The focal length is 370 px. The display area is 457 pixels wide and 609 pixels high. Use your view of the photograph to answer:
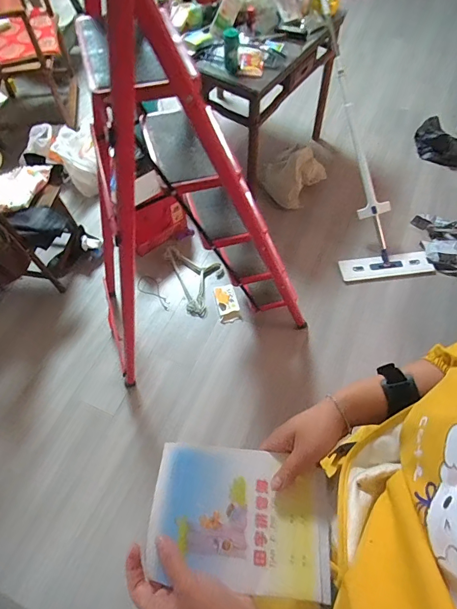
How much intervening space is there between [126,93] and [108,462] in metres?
1.334

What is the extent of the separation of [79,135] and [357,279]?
166.0 centimetres

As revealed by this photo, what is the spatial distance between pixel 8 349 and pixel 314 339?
1377mm

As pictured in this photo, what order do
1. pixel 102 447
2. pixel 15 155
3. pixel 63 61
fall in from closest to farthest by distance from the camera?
pixel 102 447 < pixel 63 61 < pixel 15 155

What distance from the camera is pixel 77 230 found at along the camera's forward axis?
180.9 centimetres

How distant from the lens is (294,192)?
6.086ft

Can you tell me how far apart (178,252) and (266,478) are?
4.891ft

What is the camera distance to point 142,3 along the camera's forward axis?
1.716ft

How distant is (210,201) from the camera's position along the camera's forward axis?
116.2cm

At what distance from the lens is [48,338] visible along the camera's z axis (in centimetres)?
173.7

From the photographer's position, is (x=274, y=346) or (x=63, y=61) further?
(x=63, y=61)

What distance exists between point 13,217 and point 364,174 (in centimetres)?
157.3

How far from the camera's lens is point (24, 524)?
1347 millimetres

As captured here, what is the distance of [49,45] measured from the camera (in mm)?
1872

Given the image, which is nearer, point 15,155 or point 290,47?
point 290,47

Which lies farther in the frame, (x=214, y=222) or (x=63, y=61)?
(x=63, y=61)

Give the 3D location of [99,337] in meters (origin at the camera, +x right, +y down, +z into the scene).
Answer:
(-0.553, 0.142, 1.585)

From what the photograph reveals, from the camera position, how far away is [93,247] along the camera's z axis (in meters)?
1.784

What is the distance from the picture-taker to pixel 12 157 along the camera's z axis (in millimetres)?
2278

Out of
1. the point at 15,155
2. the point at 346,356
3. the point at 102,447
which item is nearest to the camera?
the point at 102,447

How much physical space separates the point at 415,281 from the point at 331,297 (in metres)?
0.428

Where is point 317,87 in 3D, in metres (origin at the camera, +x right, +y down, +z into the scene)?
(0.435, -1.061, 1.812)

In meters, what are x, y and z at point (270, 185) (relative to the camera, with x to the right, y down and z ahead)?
(0.227, -0.648, 2.029)
